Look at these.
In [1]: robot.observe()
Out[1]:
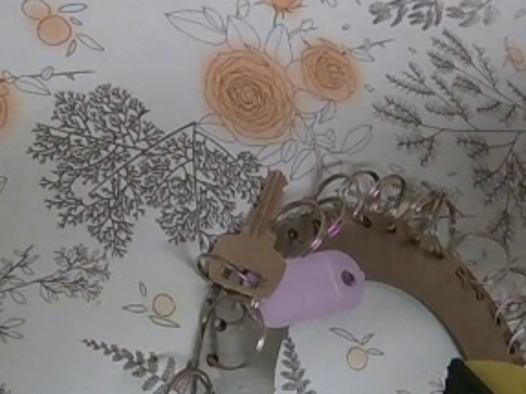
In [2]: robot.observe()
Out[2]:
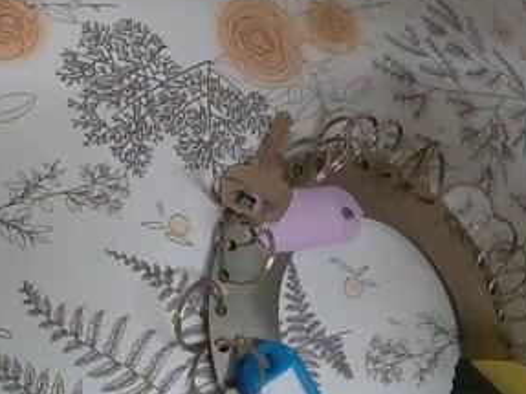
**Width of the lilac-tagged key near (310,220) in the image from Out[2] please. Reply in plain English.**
The width of the lilac-tagged key near (310,220) in the image from Out[2] is 2.2 centimeters.

